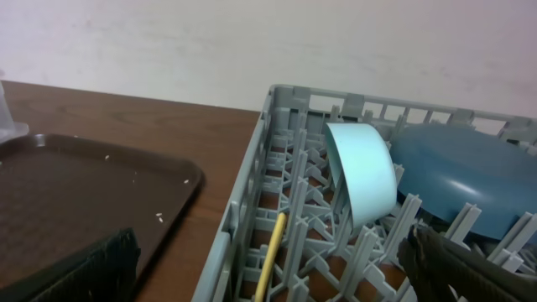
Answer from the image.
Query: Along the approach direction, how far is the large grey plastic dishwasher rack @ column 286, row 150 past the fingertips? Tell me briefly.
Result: Roughly 0.343m ahead of the tips.
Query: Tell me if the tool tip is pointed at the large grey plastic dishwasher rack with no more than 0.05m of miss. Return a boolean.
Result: False
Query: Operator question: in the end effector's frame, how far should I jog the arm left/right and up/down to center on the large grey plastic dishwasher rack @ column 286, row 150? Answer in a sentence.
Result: Move the gripper 0.032m to the right and 0.120m down.
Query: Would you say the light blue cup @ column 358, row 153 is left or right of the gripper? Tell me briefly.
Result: Easy: right.
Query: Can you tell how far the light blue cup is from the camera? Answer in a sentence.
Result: It's 0.251m away.
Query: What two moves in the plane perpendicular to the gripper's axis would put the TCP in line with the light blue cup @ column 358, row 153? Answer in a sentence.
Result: To center the light blue cup @ column 358, row 153 on the tool axis, the gripper moves 0.084m to the right and 0.037m down.
